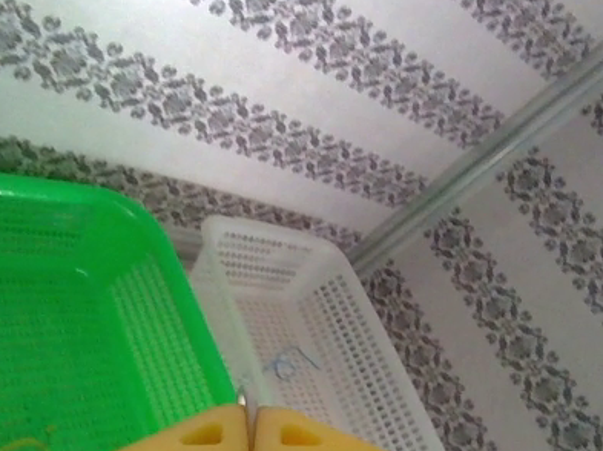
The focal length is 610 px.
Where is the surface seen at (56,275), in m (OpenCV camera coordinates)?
(-0.254, 0.052, 0.604)

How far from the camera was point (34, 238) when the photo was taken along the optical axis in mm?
569

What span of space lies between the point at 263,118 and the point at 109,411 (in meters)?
0.342

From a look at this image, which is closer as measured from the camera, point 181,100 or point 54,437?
point 54,437

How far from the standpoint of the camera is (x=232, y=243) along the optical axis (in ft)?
2.391

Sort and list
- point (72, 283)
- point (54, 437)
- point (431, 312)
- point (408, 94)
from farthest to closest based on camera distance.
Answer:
point (431, 312), point (408, 94), point (72, 283), point (54, 437)

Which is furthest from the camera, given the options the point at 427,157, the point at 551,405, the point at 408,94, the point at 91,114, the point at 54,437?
the point at 427,157

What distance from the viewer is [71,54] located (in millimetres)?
504

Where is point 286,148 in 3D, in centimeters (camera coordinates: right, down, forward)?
(-1.9, -9.2, 72.0)

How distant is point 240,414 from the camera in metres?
0.087

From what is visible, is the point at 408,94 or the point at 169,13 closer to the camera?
the point at 169,13

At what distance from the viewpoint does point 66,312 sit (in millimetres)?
589

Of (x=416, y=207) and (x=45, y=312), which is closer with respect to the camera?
(x=45, y=312)

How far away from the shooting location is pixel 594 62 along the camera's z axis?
0.787 meters

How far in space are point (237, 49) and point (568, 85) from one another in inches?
18.34

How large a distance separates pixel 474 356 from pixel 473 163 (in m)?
0.269

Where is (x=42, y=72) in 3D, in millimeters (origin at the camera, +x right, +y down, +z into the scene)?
(-226, -133, 506)

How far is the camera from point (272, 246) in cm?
77.6

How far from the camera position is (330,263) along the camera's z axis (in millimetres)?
842

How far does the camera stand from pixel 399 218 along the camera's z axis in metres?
0.938

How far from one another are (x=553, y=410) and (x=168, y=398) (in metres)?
0.486

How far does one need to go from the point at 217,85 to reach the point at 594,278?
515mm

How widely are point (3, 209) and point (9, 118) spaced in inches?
3.30
